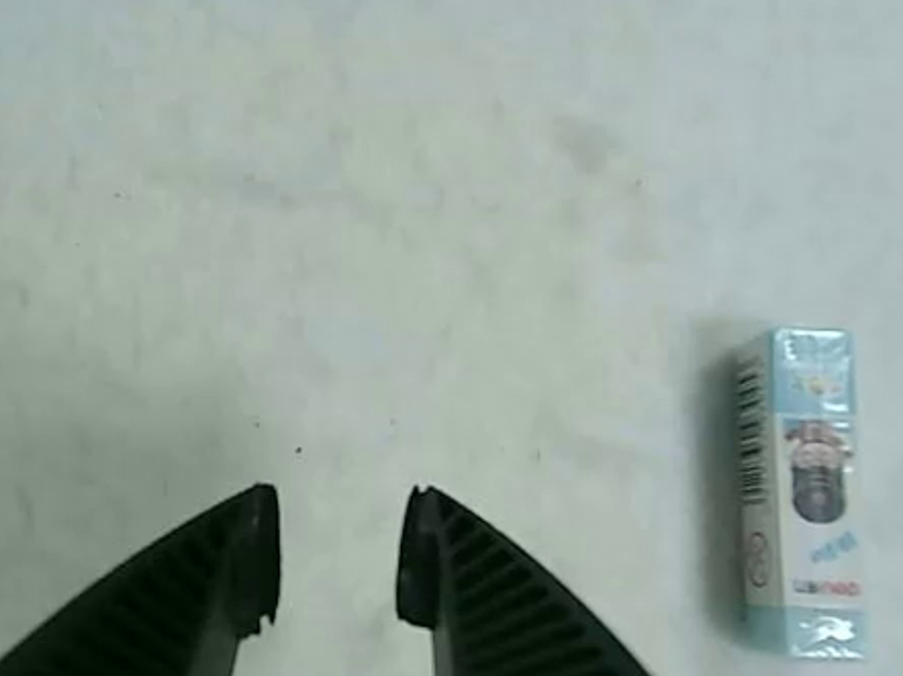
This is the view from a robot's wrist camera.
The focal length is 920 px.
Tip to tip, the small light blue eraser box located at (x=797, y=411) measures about 5.9 cm.
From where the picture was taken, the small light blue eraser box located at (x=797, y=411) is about 16.9 cm away.
